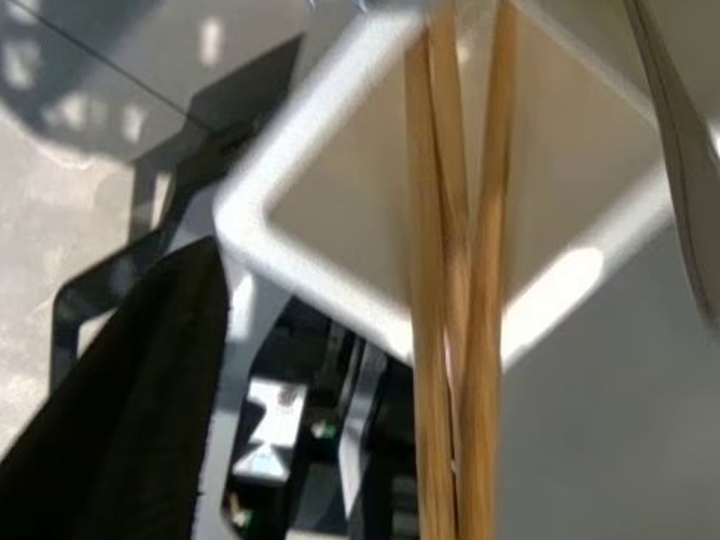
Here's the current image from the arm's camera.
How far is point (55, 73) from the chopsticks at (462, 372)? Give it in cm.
~71.8 centimetres

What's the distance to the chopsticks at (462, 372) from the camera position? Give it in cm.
20.9 centimetres from the camera.

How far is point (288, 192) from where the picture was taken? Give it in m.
Depth: 0.219 metres.

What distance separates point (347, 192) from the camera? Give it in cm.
23.0 centimetres, roughly.

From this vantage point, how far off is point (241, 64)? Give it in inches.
Approximately 32.9 inches.

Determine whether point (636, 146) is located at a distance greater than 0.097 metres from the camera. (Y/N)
Y

